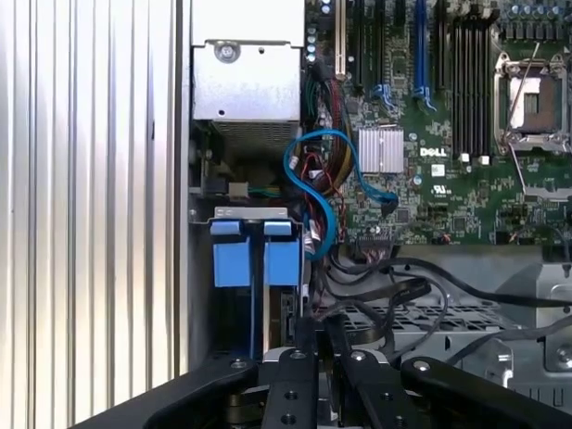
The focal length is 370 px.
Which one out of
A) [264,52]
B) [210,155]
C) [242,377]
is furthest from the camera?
[210,155]

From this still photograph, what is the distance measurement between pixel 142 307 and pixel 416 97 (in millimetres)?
344

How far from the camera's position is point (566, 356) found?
285 mm

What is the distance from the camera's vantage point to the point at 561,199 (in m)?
0.329

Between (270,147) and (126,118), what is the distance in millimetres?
173

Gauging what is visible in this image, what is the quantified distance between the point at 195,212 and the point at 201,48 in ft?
0.320

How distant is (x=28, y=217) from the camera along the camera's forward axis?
1.186 ft

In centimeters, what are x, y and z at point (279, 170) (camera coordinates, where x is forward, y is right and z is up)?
(35.3, -0.6, 4.2)

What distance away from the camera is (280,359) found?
0.394 ft

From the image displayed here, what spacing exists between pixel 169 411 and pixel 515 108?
0.410m

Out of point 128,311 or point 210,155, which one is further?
point 128,311

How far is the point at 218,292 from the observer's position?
32.3 cm

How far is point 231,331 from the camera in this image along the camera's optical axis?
34.5 centimetres

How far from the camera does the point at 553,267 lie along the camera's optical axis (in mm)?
286

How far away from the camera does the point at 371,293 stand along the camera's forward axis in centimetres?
36.9

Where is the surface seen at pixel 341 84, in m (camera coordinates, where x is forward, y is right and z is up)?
(0.361, 0.055, 0.127)

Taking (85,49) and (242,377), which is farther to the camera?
(85,49)

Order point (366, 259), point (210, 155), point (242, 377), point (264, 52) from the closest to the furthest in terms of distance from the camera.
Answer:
1. point (242, 377)
2. point (264, 52)
3. point (210, 155)
4. point (366, 259)

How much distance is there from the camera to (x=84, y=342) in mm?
362

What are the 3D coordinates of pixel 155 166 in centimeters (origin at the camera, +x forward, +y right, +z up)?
(37.1, -13.2, 4.9)

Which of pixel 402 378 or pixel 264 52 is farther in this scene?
pixel 264 52

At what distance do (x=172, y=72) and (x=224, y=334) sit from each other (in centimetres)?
26.5

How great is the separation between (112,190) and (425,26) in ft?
1.145
